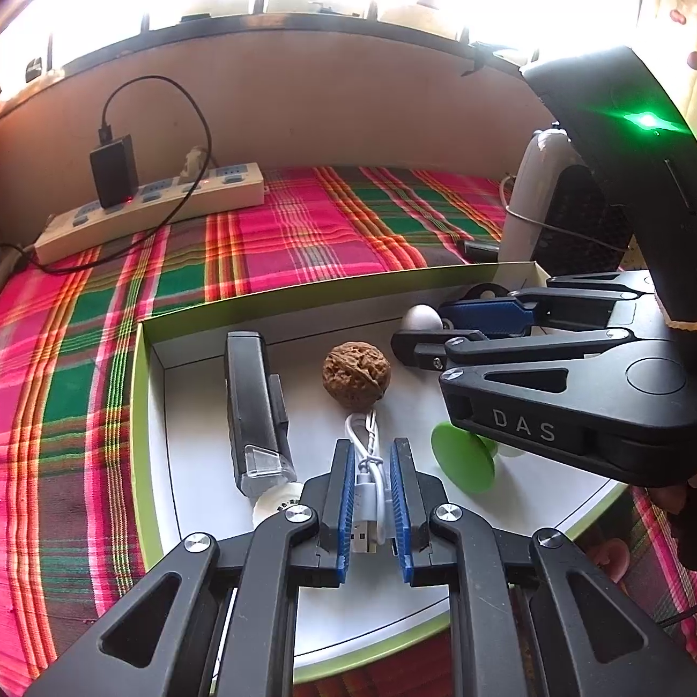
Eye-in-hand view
Would someone who claims the green round suction disc lies right of the image centre be mistaken?
Options: yes | no
no
Which side of the green round suction disc do I nudge, right or left, so it ends up closer to the middle of the image?
Options: right | left
right
